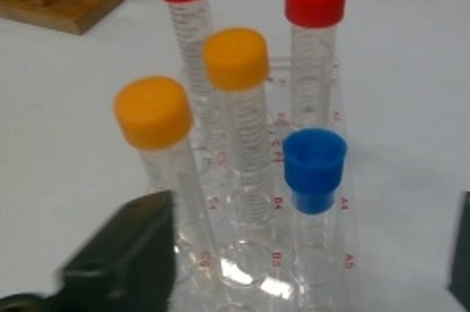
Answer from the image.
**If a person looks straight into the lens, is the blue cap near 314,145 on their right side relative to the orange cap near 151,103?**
no

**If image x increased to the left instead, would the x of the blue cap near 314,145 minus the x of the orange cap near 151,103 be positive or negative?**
negative

